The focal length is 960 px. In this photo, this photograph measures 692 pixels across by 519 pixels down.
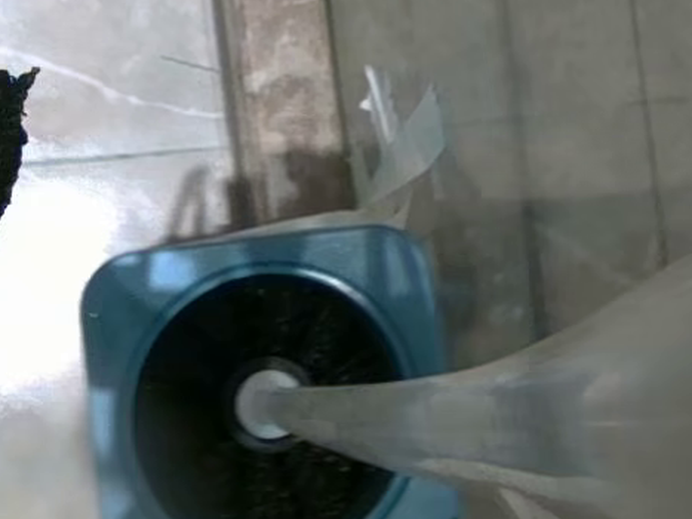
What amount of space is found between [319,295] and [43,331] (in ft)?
0.63

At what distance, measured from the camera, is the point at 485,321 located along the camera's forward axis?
0.45 m

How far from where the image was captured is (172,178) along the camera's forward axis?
17.06 inches

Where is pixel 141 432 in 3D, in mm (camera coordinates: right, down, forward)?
(-56, 46, 261)

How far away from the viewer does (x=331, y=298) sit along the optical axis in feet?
0.90

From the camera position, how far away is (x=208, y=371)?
0.27 meters

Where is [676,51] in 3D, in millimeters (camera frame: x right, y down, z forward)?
(163, -104, 474)

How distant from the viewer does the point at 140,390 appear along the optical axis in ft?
0.85

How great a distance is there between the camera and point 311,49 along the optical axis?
40.7 centimetres

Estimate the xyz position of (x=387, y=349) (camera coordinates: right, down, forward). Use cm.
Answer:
(1.1, 2.5, 27.6)

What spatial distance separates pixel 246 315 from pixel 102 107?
19.6 cm

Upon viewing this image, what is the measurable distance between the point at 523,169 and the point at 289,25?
0.13 metres

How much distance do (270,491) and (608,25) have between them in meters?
0.30

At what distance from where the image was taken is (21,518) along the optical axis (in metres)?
0.41

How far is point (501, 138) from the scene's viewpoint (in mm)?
455

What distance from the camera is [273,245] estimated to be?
26.8cm
